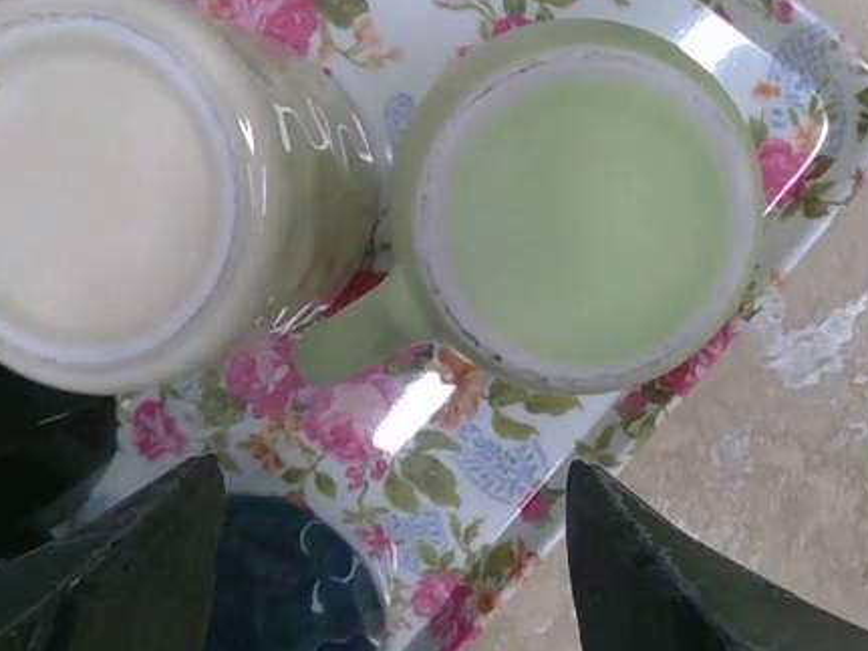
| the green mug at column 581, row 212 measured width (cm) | 6.3 |
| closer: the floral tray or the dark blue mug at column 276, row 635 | dark blue mug |
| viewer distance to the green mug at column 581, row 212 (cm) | 14.4 |
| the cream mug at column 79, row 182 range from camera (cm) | 16.9 |
